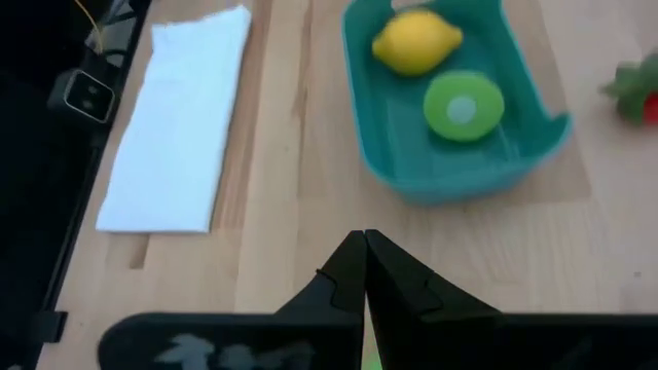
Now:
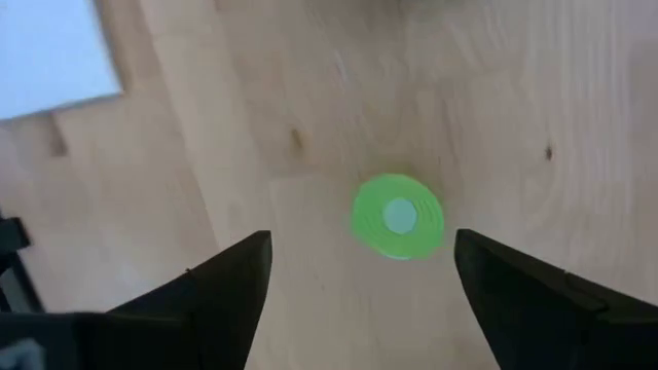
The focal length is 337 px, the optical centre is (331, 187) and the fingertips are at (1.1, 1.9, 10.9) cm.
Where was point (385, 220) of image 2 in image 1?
out of view
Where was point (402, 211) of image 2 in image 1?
out of view
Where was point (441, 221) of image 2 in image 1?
out of view
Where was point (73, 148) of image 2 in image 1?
[147, 265]
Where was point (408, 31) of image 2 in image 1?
[434, 242]
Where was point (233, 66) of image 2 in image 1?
[297, 236]
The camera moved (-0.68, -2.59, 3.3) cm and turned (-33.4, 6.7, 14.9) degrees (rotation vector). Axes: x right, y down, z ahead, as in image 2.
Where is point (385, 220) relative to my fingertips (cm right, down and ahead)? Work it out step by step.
Same point in image 1: out of view, so can't triangulate
Depth ≈ 16.1 cm
Right of the camera = (x - centre x) * depth / focal length = (385 - 331) * 16.1 / 337 = 2.6 cm
Down from the camera = (y - centre y) * depth / focal length = (220 - 187) * 16.1 / 337 = 1.6 cm
From the fingertips = (right, down, depth) - fingertips = (2.6, 1.6, 16.1) - (1.1, 1.9, 10.9) = (1.5, -0.3, 5.2) cm
Would the fingertips close on that exact spot? no
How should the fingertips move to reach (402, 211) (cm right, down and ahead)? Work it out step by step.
Same point in image 1: out of view, so can't triangulate
Depth ≈ 16.2 cm
Right of the camera = (x - centre x) * depth / focal length = (402 - 331) * 16.2 / 337 = 3.4 cm
Down from the camera = (y - centre y) * depth / focal length = (211 - 187) * 16.2 / 337 = 1.2 cm
From the fingertips = (right, down, depth) - fingertips = (3.4, 1.2, 16.2) - (1.1, 1.9, 10.9) = (2.3, -0.7, 5.3) cm
Would the fingertips close on that exact spot? no
